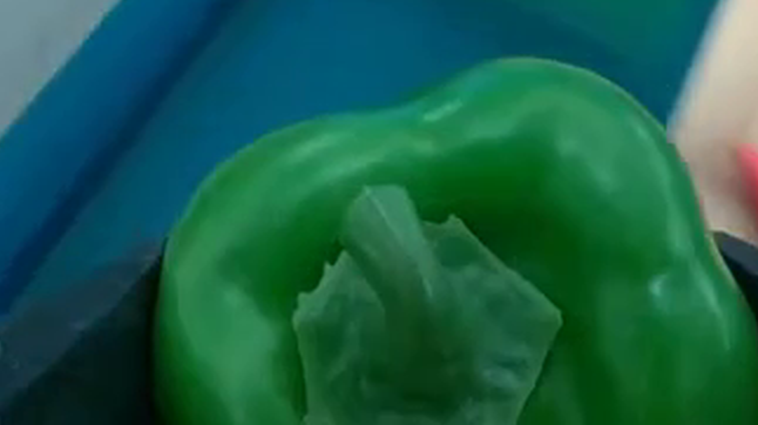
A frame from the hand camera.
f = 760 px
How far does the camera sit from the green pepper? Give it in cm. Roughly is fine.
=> 8 centimetres.
